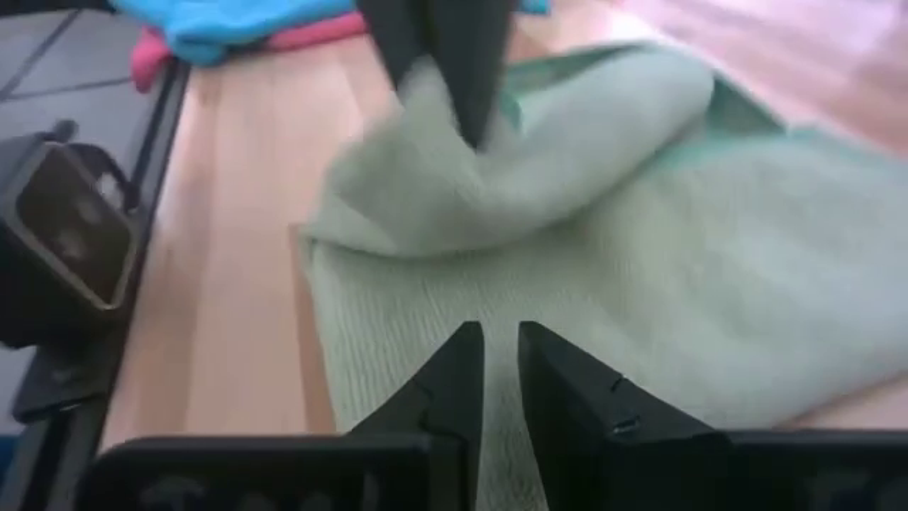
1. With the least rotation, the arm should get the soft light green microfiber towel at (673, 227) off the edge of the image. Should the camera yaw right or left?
Left
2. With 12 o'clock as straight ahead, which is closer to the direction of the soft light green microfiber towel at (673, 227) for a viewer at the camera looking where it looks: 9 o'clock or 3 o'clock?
3 o'clock
